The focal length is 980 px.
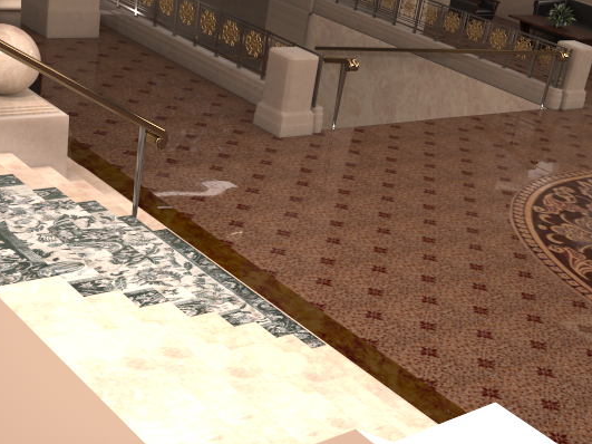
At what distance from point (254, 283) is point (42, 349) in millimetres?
3103

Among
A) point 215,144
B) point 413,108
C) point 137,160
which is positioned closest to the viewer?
point 137,160

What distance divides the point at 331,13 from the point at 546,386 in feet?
35.5

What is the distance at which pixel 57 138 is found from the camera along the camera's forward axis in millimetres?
7118

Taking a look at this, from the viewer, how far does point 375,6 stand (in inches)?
608

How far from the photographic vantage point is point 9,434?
338 cm

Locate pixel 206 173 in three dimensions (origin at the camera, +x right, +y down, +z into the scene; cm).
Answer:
(-79, -42, 881)

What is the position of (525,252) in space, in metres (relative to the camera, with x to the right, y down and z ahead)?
(1.95, 0.26, 8.29)

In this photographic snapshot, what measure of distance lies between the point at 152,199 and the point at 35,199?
2165 mm

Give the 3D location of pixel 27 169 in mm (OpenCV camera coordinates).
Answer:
(-1794, -347, 6681)

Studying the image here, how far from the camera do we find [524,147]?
11.2 meters

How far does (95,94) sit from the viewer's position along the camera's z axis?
6422mm

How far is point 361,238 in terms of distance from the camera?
315 inches

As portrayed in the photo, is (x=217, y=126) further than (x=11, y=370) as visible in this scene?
Yes

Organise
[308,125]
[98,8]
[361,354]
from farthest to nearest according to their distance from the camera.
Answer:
[98,8]
[308,125]
[361,354]

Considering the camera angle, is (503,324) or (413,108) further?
(413,108)

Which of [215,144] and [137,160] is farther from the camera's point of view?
[215,144]

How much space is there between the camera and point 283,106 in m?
10.0

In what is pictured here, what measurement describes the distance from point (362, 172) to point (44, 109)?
11.3 ft

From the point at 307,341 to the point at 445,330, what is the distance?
1.22 m

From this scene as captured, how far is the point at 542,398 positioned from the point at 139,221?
2.96 meters

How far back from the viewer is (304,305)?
22.2ft

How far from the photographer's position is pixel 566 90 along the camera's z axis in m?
13.1
